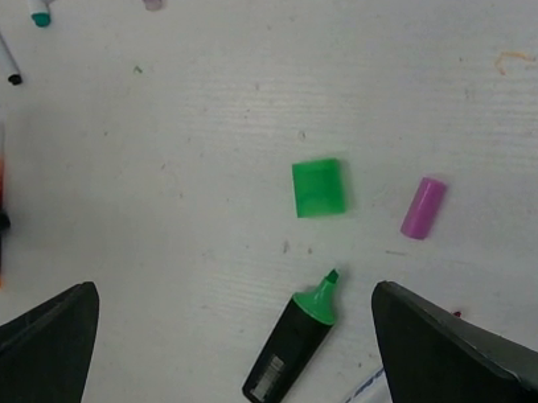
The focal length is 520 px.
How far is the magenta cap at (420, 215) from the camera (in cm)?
26.4
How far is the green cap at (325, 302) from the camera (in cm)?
29.5
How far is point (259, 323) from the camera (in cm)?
31.8
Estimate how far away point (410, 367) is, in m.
0.115
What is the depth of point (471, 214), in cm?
25.4
